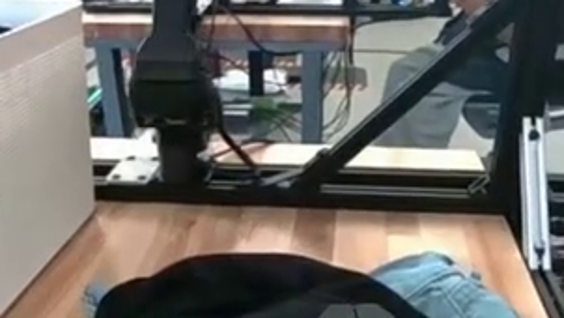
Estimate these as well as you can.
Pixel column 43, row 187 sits 57.9 centimetres from the camera.
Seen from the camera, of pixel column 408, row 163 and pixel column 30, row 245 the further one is pixel column 408, row 163.
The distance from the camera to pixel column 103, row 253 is 61.6 centimetres.
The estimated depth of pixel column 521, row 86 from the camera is 61.7 centimetres.
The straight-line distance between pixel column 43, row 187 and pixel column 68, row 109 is 8.5 centimetres.
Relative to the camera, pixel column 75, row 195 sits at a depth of 65.3 centimetres.
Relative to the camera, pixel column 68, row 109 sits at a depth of 61.5 centimetres.
